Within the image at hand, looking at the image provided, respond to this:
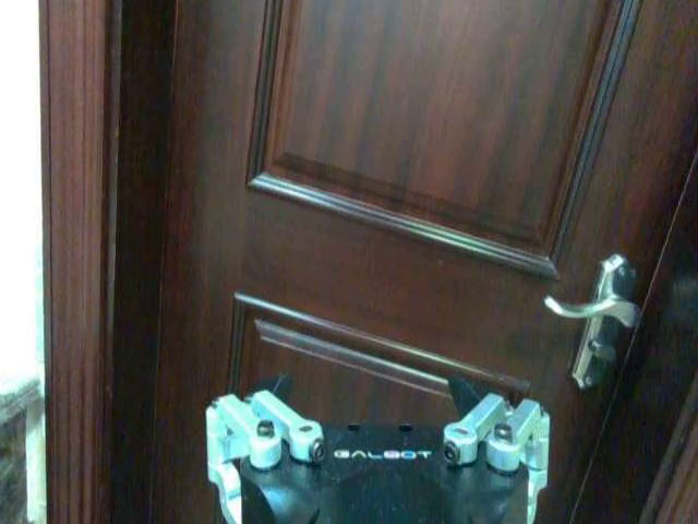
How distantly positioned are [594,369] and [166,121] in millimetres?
625

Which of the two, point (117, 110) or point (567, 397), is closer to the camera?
point (117, 110)

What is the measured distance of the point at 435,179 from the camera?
47.1 cm

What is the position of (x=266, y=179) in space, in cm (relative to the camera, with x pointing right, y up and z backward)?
(-12.3, 8.6, -48.8)

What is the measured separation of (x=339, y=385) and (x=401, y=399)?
0.093 metres

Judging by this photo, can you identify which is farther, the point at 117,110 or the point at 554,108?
the point at 554,108

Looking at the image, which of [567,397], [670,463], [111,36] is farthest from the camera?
[567,397]

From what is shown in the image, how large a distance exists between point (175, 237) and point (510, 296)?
18.69 inches

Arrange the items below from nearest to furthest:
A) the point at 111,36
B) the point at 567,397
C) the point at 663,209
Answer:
the point at 111,36 → the point at 663,209 → the point at 567,397

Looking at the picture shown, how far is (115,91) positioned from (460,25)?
0.402m

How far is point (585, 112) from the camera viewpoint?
0.442 metres

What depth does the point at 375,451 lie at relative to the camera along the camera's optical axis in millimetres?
132

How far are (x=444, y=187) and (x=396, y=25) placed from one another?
163 mm

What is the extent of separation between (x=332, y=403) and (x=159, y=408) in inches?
10.79

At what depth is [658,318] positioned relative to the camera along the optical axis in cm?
44.8

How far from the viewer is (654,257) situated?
1.513 ft

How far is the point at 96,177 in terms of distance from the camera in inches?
15.48

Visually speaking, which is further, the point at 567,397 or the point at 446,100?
the point at 567,397

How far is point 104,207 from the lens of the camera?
402 millimetres

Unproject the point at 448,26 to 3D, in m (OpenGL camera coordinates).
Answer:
(0.114, 0.219, -0.440)

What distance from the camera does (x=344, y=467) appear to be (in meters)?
0.125

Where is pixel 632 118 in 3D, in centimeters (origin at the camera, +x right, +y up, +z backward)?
(33.8, 13.3, -43.8)

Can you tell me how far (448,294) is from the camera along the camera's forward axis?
0.494 m
